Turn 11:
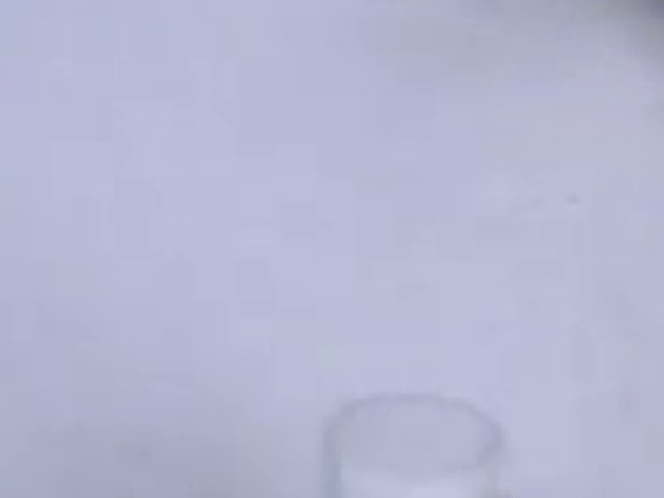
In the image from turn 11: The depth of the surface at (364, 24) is 25.6 cm.
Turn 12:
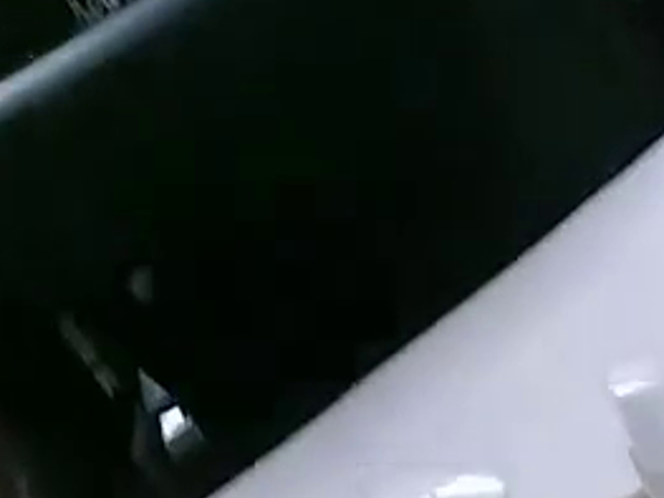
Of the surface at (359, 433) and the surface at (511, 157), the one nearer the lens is the surface at (359, 433).
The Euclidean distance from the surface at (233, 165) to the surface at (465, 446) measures 24.6 cm.
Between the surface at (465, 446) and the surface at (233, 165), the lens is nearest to the surface at (465, 446).
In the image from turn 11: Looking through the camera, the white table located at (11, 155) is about 30.4 cm away.
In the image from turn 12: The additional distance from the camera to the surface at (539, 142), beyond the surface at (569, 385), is 22.4 cm.
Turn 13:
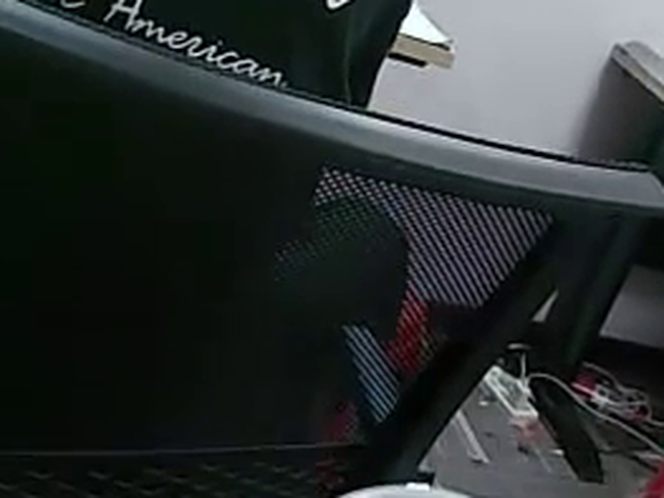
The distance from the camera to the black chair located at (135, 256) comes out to 55.5 cm.
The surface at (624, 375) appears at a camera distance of 228.8 cm.
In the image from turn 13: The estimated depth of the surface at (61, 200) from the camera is 53.8 cm.
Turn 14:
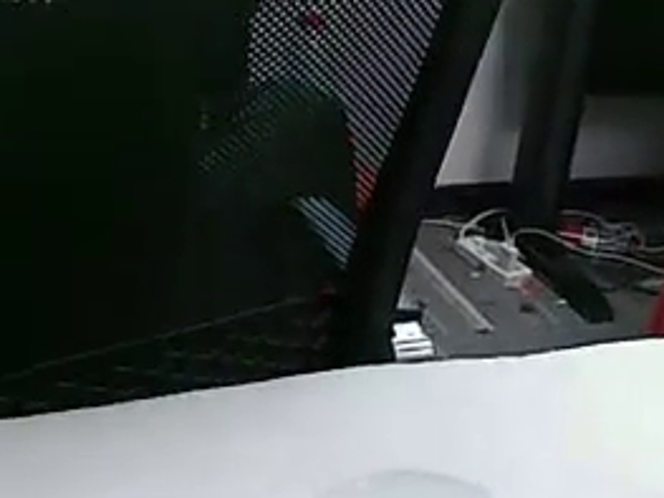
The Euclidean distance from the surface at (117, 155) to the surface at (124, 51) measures 6.9 cm.
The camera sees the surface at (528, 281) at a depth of 218.5 cm.
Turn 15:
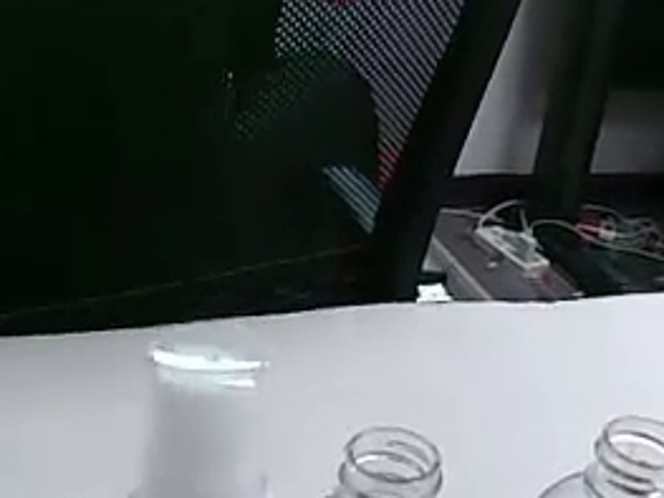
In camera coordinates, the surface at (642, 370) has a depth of 59.2 cm.
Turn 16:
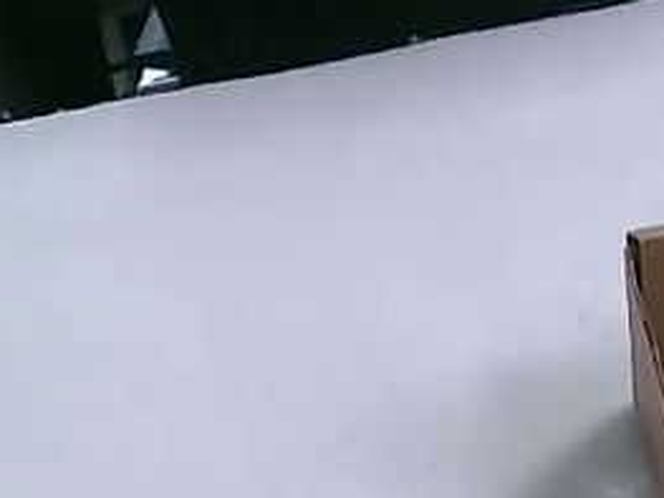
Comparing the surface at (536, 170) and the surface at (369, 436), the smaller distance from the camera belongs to the surface at (369, 436).
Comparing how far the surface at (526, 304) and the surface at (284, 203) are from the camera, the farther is the surface at (284, 203).
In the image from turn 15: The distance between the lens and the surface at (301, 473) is 49.1 cm.
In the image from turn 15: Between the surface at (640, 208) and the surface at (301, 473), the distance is 200.8 cm.
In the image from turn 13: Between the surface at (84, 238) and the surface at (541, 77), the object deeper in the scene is the surface at (541, 77).
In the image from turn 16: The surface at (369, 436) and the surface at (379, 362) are 3.5 cm apart.
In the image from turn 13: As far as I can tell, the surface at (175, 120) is 50.8 cm from the camera.
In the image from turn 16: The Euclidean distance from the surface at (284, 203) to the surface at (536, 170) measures 10.6 cm.
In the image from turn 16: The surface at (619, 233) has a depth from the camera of 42.4 cm.
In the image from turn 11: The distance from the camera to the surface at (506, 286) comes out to 25.2 cm.
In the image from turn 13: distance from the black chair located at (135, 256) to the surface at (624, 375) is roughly 188.3 cm
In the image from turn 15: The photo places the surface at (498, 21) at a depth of 68.7 cm.
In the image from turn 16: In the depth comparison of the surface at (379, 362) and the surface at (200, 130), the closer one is the surface at (379, 362).
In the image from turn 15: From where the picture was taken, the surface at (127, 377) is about 53.9 cm away.
